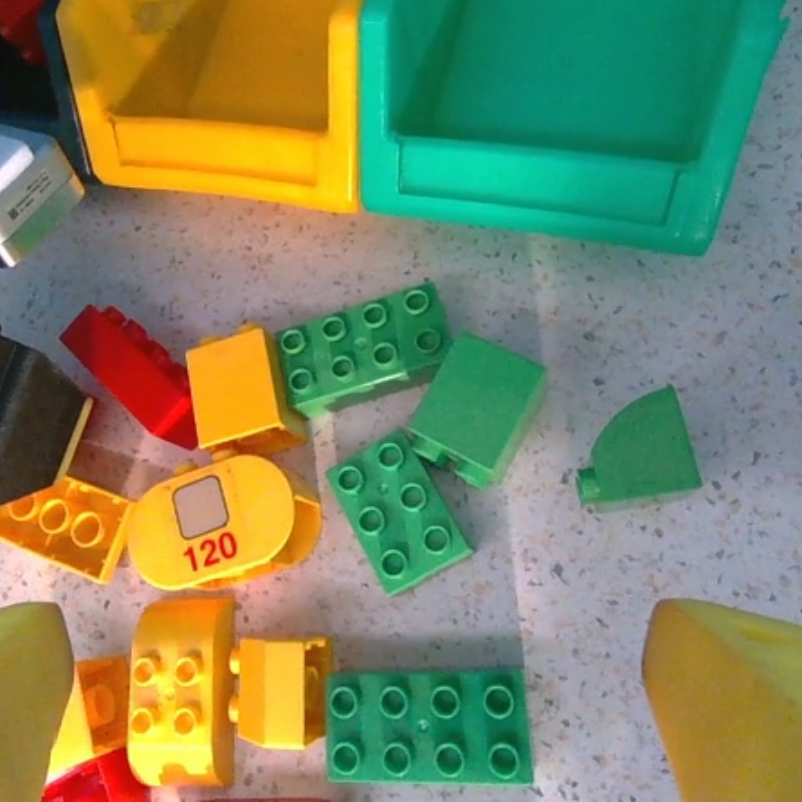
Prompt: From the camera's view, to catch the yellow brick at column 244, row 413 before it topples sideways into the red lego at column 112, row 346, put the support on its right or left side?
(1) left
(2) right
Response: 1

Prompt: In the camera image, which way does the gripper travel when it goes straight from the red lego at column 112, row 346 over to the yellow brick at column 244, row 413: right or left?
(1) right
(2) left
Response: 1

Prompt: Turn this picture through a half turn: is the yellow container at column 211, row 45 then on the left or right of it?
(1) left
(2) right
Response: 2

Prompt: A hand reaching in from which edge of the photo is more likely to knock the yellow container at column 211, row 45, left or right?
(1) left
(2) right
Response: 1

